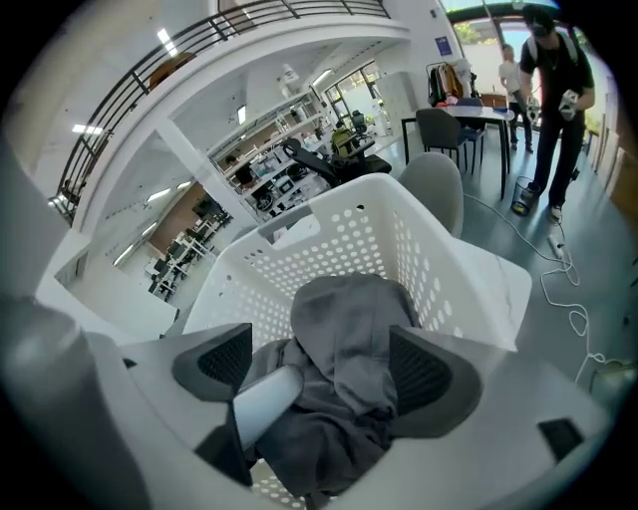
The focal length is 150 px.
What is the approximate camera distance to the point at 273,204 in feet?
7.943

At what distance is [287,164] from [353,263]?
8.246 ft

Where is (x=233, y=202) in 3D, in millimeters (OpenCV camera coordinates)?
(-1310, -776, 2115)

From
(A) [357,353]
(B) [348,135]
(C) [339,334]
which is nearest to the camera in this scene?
(A) [357,353]

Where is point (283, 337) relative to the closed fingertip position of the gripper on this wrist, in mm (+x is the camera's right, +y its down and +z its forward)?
(-61, 118, 169)

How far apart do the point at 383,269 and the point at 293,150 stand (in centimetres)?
147.3

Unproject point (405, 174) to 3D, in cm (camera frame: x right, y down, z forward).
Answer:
(40.6, -35.9, 59.4)

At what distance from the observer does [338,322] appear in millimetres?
161

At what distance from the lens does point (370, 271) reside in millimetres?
243

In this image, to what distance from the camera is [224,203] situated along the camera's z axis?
6.751 feet

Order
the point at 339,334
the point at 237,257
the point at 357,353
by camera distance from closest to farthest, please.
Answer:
the point at 357,353
the point at 339,334
the point at 237,257

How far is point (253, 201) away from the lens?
101.03 inches

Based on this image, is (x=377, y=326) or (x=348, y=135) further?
(x=348, y=135)

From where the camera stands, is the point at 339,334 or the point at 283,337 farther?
the point at 283,337

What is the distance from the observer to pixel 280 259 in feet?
0.780

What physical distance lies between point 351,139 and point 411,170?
134.5 cm

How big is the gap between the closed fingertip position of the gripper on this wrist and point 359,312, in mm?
73

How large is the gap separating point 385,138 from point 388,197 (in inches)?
218.62

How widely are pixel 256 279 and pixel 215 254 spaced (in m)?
5.261

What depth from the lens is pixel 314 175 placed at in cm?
258.9

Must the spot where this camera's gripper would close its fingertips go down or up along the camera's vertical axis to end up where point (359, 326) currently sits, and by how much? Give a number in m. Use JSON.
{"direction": "down", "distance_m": 0.025}

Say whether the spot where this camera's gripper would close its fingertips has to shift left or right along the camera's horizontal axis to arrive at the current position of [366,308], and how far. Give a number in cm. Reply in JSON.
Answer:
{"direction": "right", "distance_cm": 6.1}

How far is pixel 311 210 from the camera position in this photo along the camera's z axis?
18.2cm

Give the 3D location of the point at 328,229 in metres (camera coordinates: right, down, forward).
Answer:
(0.015, -0.030, 0.197)

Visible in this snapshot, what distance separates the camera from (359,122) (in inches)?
172.06

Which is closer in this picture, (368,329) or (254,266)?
(368,329)

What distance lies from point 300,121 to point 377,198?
108.49 inches
